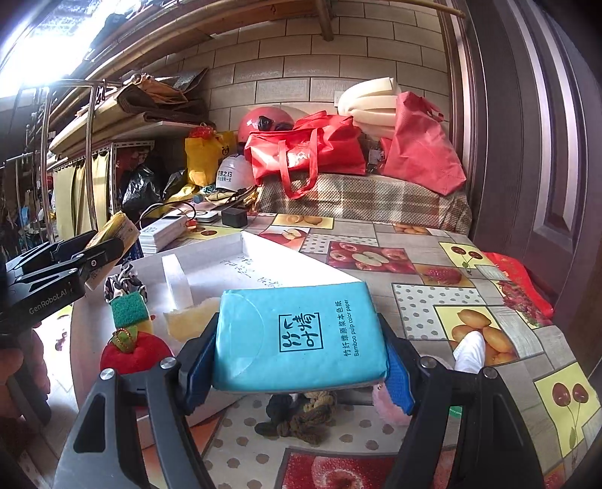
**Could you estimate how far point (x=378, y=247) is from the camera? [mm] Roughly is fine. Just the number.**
470

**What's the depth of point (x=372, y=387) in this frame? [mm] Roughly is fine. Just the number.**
168

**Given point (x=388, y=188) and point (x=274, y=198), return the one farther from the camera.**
point (x=274, y=198)

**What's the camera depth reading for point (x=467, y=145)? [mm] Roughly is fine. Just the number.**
602

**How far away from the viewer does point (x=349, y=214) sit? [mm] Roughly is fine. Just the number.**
727

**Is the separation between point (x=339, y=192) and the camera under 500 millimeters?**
No

